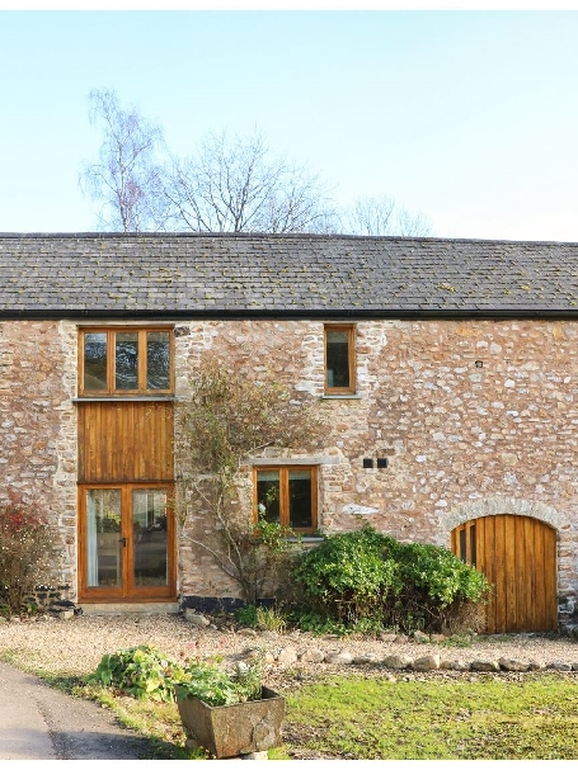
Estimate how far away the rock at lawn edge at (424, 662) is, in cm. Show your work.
Edge pixels: (411, 666), (440, 661)
Physical size ≈ 33.2 cm
Size in the image = √((440 − 411)² + (666 − 661)²) = 29 px
Focal length ≈ 750 px
Depth = focal length × physical size / size in the image = 750 × 33.2 / 29 = 858.6 cm
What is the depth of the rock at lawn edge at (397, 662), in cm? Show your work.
Edge pixels: (382, 661), (412, 664)
Physical size ≈ 33.2 cm
Size in the image = √((412 − 382)² + (664 − 661)²) = 30 px
Depth = focal length × physical size / size in the image = 750 × 33.2 / 30 = 830.0 cm
